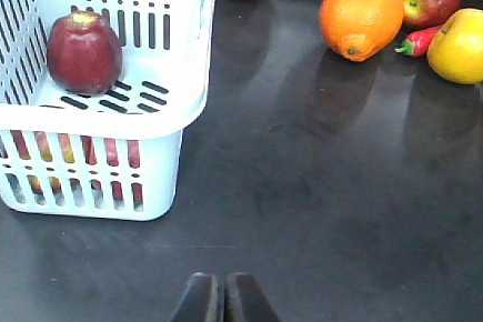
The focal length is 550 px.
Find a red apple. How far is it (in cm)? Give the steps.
Pixel: (84, 53)
Edge pixels: (84, 11), (84, 93)
Span in the image = 93 − 11 = 82 px
Actual span ≈ 8.0 cm
Distance from the camera = focal length × actual span / span in the image = 550 × 8.0 / 82 = 53.7 cm
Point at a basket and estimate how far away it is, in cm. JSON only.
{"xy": [60, 151], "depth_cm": 40.6}
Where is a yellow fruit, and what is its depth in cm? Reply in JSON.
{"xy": [466, 51], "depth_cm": 59.9}
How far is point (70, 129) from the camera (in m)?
0.362
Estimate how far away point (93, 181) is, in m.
0.440
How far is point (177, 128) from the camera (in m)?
0.373
